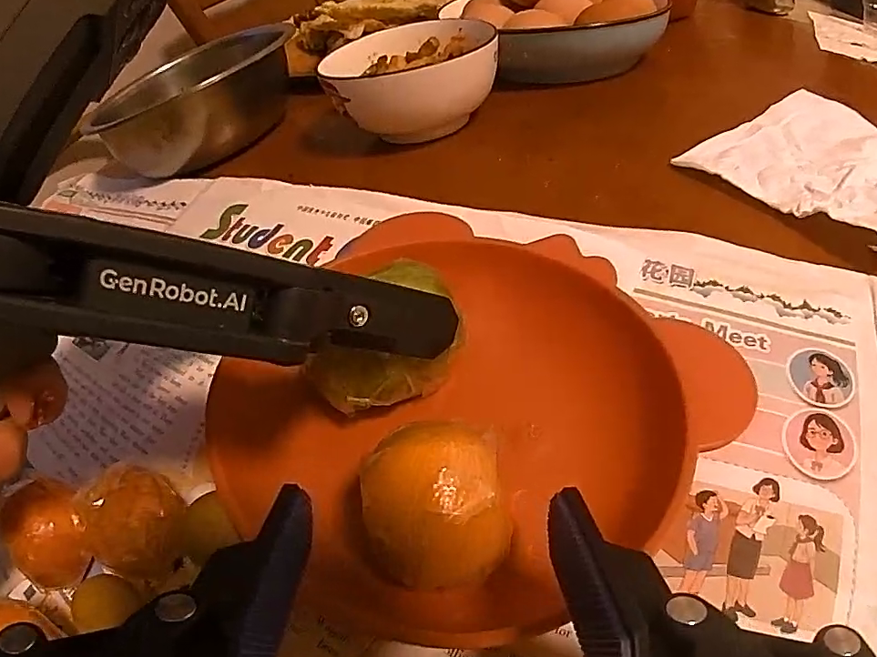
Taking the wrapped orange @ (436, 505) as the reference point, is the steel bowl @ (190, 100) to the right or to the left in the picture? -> left
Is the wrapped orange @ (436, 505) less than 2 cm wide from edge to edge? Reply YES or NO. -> NO
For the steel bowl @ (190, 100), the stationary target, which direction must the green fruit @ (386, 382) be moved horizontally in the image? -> left
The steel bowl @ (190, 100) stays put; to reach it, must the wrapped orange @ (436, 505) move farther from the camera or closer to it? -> farther
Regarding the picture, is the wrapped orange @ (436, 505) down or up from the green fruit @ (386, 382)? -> down
